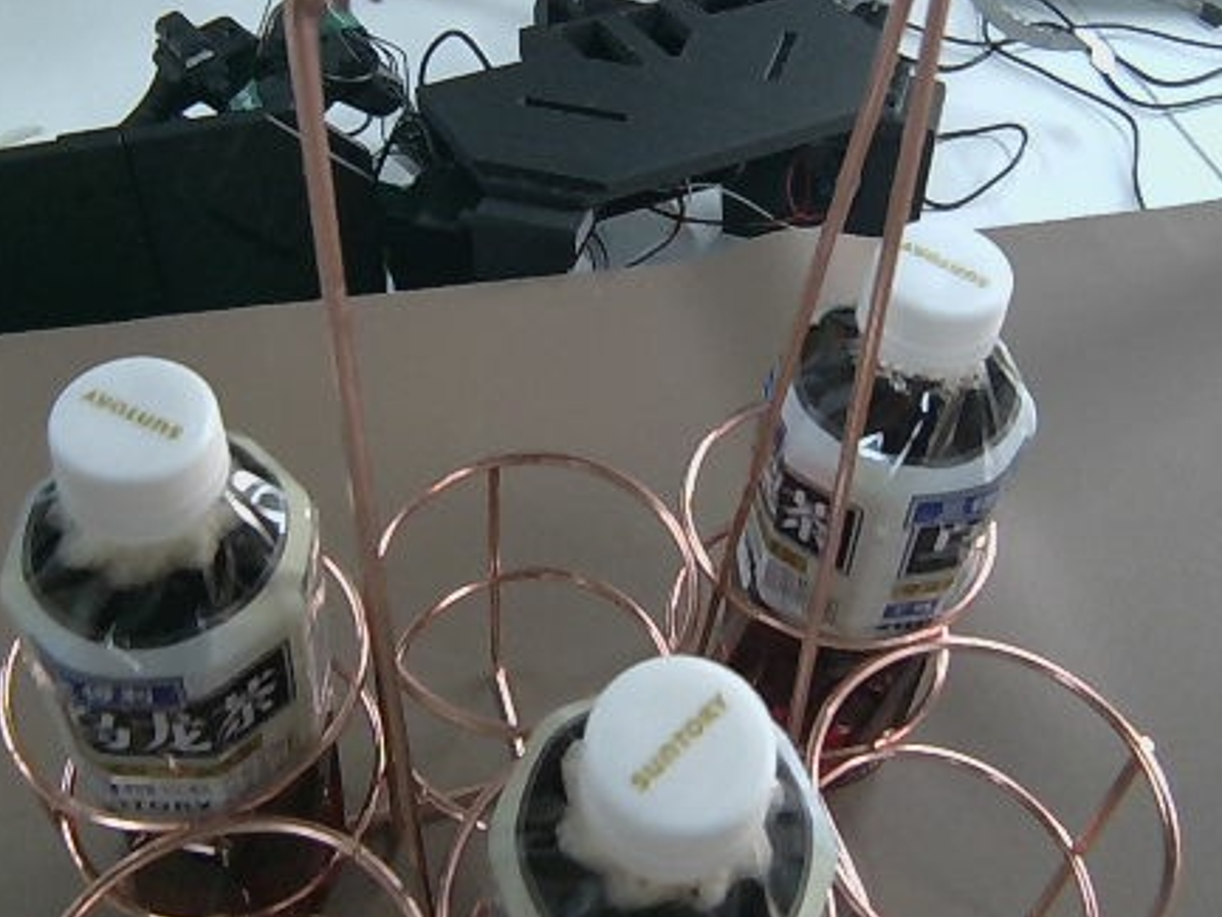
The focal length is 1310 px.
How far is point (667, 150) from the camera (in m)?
0.61
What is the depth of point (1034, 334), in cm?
58.2
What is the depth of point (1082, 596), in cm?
48.9
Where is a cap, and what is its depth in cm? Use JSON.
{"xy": [139, 444], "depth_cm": 23.9}
